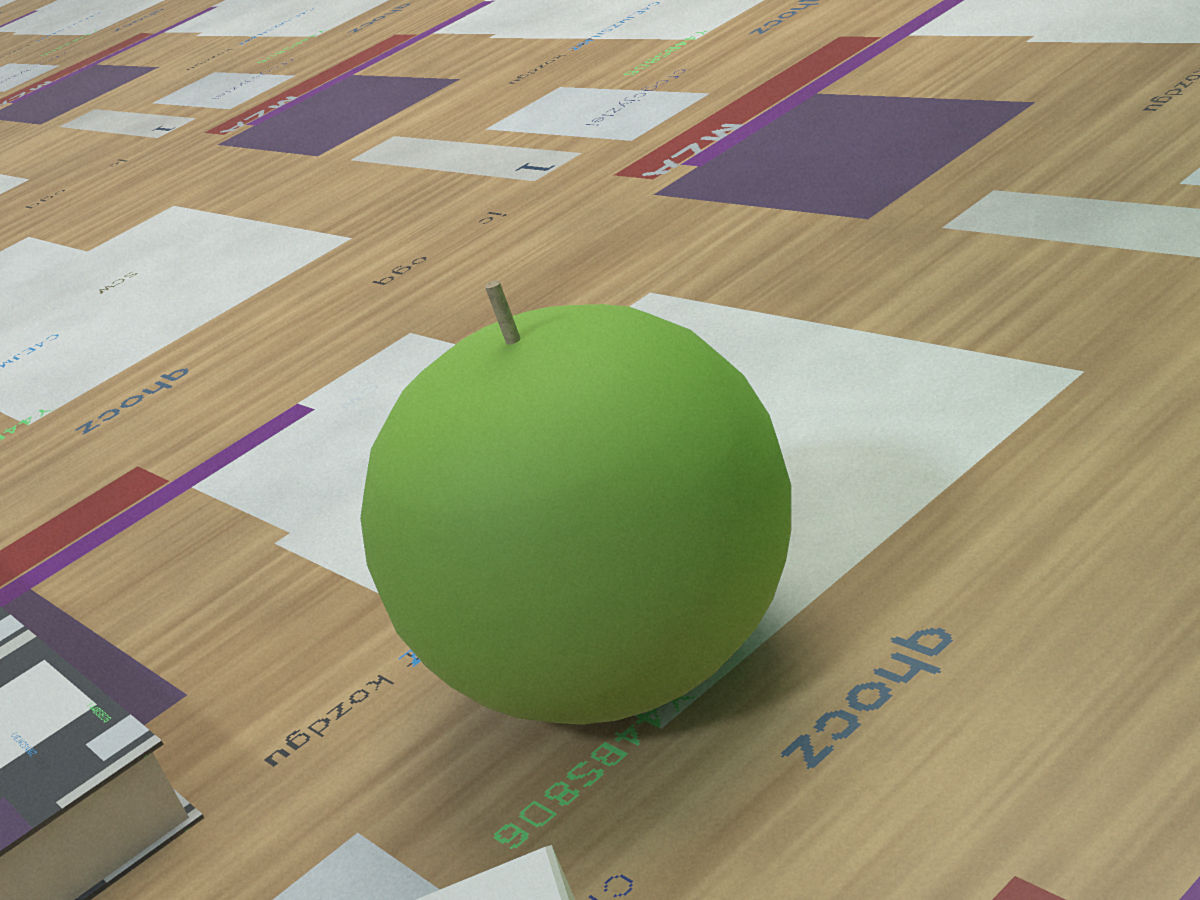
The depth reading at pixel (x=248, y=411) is 45 cm.
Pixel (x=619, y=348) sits 26 cm from the camera.
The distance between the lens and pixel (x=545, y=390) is 26 cm.
